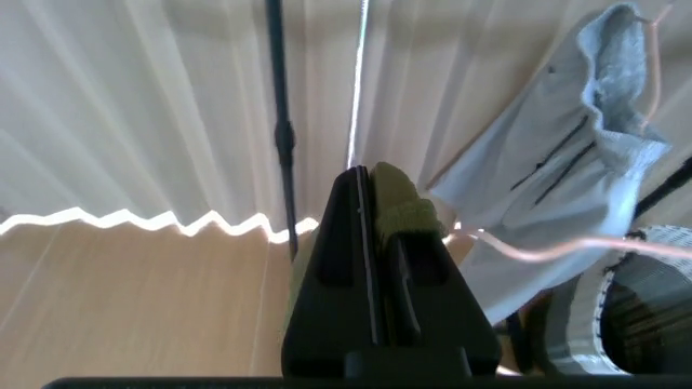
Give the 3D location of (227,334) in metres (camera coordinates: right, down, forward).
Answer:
(-0.389, 0.468, 1.176)

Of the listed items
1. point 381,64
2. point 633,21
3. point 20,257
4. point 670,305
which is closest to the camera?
point 633,21

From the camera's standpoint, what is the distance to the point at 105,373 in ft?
3.58

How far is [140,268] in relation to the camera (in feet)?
4.23

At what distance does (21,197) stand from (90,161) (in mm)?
457

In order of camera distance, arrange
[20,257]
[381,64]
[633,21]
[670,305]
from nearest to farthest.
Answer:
[633,21]
[381,64]
[670,305]
[20,257]

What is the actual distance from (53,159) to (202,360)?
30.32 inches

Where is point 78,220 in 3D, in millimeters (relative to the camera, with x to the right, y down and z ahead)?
(-1045, 105, 1381)

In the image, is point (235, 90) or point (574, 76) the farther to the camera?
point (235, 90)

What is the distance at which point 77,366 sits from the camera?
110.7cm

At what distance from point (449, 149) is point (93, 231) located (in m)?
1.34

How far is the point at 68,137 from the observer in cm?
97.1

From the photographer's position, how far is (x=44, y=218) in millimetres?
1366

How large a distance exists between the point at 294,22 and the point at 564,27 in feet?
1.70

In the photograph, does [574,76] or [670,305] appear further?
[670,305]

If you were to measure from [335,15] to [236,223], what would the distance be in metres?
0.88

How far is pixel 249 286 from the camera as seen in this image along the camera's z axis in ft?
4.15

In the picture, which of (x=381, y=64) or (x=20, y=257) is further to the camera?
(x=20, y=257)

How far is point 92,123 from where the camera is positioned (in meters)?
0.92

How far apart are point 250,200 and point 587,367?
1033 millimetres

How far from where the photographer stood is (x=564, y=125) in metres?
0.51

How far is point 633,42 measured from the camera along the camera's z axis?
41.7 centimetres

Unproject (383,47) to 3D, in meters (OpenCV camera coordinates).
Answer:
(0.078, -0.293, 0.702)
